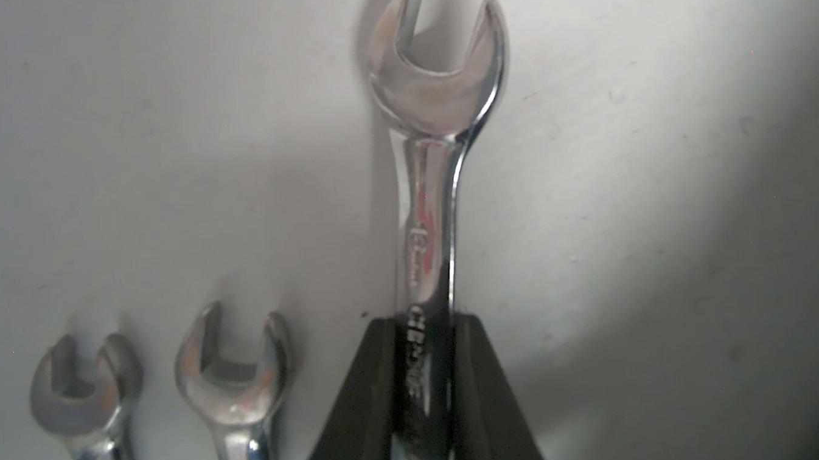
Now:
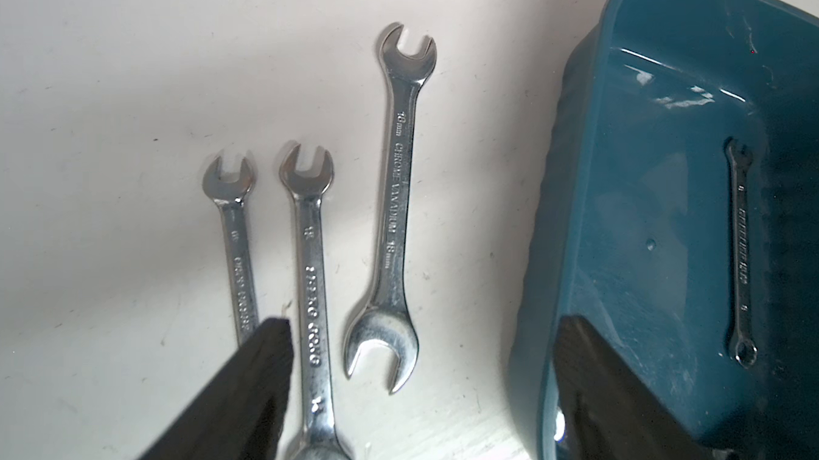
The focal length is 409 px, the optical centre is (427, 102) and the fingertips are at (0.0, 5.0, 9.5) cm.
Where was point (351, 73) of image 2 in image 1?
[317, 120]
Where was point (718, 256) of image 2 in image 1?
out of view
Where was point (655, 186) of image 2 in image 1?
out of view
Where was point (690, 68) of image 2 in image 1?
out of view
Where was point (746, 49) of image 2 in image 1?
out of view
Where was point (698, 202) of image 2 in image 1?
out of view
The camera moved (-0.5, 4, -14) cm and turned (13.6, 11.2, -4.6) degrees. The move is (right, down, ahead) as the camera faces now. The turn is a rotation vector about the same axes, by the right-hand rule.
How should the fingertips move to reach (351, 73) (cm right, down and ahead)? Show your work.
In image 1: (317, 120)
Lens distortion: small
Without the rotation = (317, 120) rotated by (-13.6, -11.2, 4.6) degrees = (213, 212)
Disparity in y = 212 - 73 = 139 px
Pixels from centre = 212 - 102 = 110 px
Depth = (focal length * move down - pixels from centre * move ahead) / disparity = (409 * 4 - 110 * (-14)) / 139 = (1636 - (-1540)) / 139 = 3176 / 139 = 22.8 cm
Right of the camera = (x - centre x) * depth / focal length = (351 - 427) * 22.8 / 409 = -4.2 cm
Down from the camera = (y - centre y) * depth / focal length = (73 - 102) * 22.8 / 409 = -1.6 cm
Offset = (right, down, depth) - fingertips = (-4.2, -1.6, 22.8) - (0.0, 5.0, 9.5) = (-4.2, -6.6, 13.3) cm
Between the fingers? no
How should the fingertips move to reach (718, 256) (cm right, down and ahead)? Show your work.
In image 1: out of view, so can't triangulate
Estimated depth ≈ 24.0 cm
Right of the camera ≈ 17.1 cm
Down from the camera ≈ 8.5 cm
Offset = (right, down, depth) - fingertips = (17.1, 8.5, 24.0) - (0.0, 5.0, 9.5) = (17.1, 3.5, 14.5) cm
Between the fingers? no
